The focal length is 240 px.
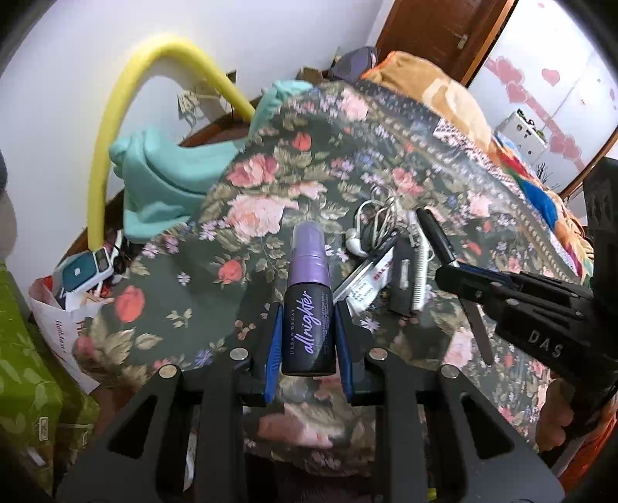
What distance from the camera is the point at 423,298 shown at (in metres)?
0.188

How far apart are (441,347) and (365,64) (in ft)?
6.208

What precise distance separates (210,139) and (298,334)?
103.2 cm

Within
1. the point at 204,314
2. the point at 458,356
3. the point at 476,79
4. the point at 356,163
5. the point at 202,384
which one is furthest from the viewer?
the point at 476,79

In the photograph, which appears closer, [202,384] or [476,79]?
[202,384]

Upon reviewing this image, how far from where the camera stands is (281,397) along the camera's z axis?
131 mm

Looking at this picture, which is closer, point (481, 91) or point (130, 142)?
point (130, 142)

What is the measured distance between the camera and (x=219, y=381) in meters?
0.063

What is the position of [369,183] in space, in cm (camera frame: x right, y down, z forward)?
(6.6, -7.3, 24.9)

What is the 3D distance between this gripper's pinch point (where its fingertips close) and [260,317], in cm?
5.1

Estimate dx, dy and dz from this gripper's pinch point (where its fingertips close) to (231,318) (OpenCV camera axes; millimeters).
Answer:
(-55, 15, 29)

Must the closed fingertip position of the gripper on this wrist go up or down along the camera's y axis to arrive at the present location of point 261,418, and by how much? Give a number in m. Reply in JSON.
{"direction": "down", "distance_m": 0.069}

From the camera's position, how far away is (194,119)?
0.750 meters

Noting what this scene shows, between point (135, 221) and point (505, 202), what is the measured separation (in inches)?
33.77

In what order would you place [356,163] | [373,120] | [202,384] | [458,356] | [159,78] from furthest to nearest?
1. [159,78]
2. [373,120]
3. [356,163]
4. [458,356]
5. [202,384]

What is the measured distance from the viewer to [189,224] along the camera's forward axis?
18.7 cm

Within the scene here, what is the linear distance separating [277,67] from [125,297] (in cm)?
131.7

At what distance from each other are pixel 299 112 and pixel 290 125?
2.3cm

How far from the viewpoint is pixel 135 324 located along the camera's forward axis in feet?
0.423

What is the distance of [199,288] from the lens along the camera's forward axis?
0.163 meters

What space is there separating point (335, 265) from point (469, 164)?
1.168 ft

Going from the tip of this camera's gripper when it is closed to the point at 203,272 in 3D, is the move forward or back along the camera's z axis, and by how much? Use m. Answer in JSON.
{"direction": "forward", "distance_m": 0.036}

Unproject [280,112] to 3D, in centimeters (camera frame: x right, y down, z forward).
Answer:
(-3.6, -17.2, 26.3)

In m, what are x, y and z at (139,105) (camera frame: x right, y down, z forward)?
(-0.507, -0.429, 0.474)

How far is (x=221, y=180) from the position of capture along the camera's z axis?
235mm

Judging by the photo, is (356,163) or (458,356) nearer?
(458,356)

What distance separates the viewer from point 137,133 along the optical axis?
407 millimetres
